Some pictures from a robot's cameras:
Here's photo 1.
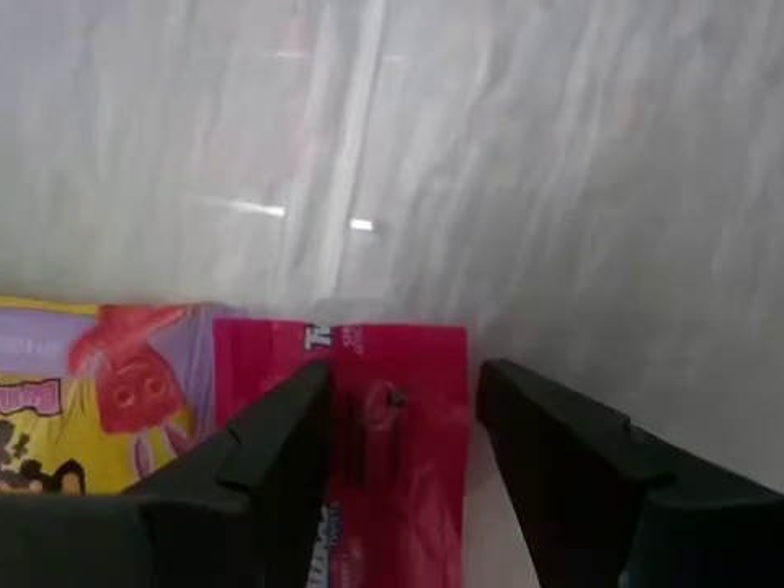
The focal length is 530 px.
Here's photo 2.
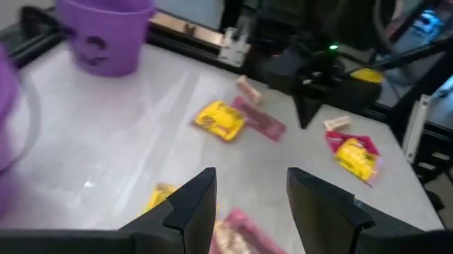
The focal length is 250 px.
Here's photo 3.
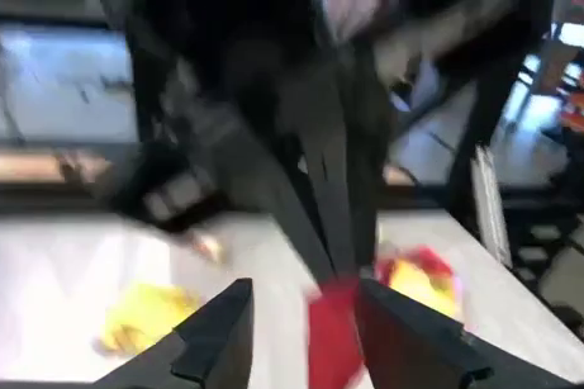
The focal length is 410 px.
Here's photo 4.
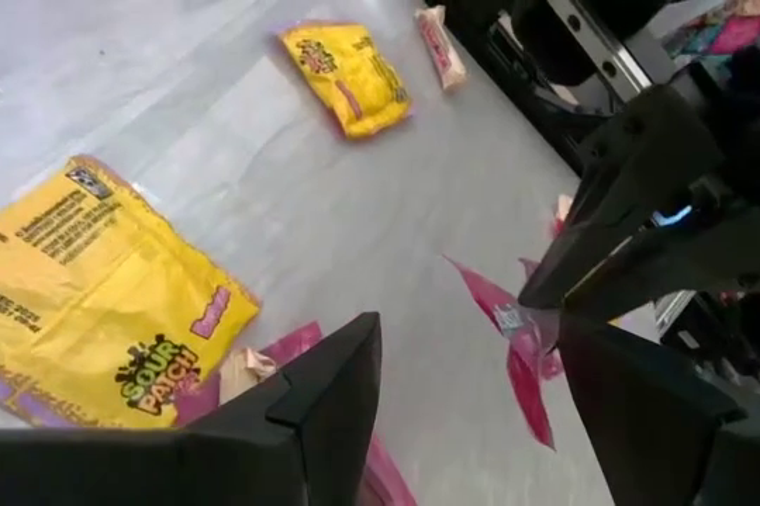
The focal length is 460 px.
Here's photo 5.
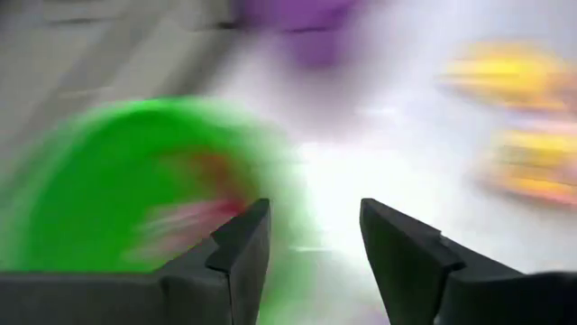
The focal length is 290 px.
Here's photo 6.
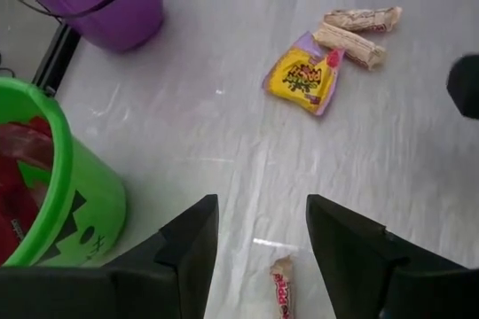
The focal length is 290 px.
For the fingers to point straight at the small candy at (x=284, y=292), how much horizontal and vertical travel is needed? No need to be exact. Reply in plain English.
28 mm right and 126 mm down to line up with the small candy at (x=284, y=292).
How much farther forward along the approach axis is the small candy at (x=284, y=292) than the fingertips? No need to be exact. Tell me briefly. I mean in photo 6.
Close to 88 mm.
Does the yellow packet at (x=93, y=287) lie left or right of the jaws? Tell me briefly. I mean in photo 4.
I'm going with left.
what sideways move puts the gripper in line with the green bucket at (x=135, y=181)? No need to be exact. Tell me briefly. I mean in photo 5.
131 mm left, roughly.
